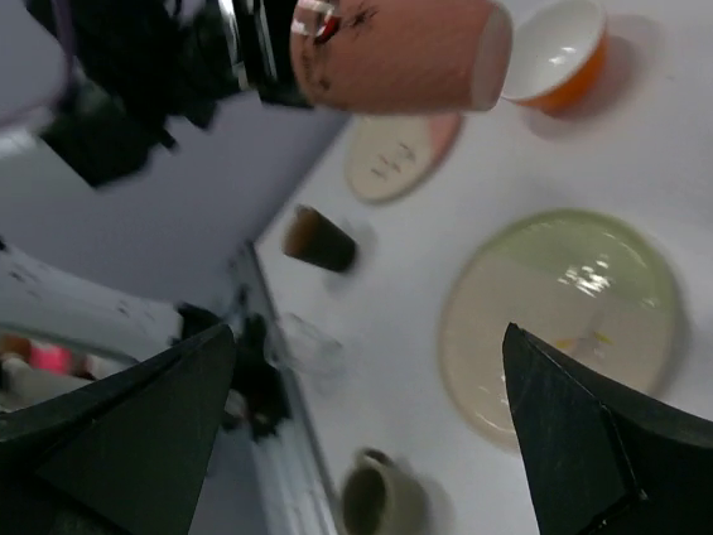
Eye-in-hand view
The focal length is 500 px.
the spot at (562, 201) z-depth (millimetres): 450
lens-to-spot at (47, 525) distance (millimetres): 71
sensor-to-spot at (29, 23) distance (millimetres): 641
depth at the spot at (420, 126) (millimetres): 649
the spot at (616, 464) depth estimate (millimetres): 73
